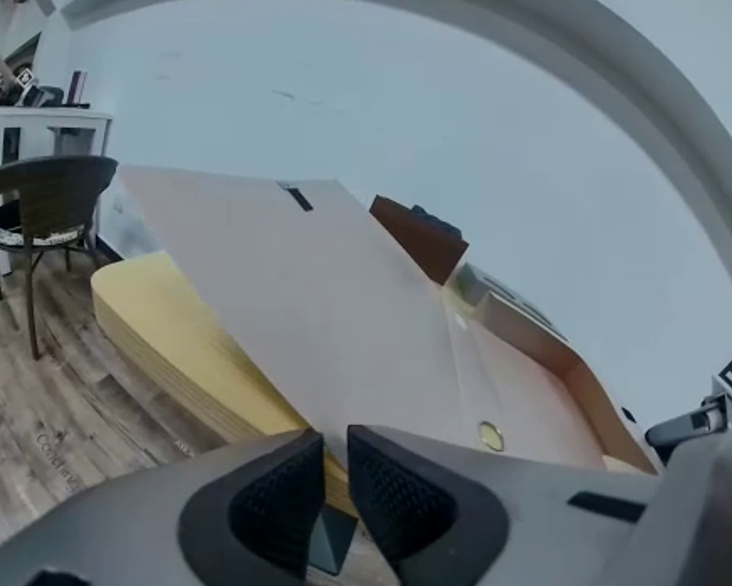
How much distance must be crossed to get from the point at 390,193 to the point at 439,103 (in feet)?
0.832

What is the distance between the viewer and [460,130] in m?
0.540

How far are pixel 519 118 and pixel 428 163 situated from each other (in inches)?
9.83

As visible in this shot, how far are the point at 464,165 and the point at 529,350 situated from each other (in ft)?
1.431

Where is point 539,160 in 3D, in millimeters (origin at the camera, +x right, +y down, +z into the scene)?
(420, -317, 521)

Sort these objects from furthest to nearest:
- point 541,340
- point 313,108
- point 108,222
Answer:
point 108,222 > point 313,108 > point 541,340

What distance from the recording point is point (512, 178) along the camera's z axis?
0.550 metres

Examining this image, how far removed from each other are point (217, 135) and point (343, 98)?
418 mm

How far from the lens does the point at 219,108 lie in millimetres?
622

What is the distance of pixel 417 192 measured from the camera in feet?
1.990

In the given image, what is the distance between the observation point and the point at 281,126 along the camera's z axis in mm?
614

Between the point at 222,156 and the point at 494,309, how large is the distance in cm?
84.2

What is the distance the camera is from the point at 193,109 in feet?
2.084

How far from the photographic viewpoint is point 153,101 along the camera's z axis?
0.643 metres

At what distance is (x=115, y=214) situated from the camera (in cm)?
84.5

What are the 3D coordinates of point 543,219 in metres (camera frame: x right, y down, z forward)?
(0.436, -0.183, 0.560)

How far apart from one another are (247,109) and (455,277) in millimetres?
749

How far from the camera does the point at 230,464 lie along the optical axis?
6.6 cm

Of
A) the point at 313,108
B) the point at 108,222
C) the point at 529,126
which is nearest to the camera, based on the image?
the point at 529,126

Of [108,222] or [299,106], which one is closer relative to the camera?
[299,106]

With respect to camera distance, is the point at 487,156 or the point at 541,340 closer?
the point at 541,340

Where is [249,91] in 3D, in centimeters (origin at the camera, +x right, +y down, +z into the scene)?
(-32.4, -60.5, 59.2)
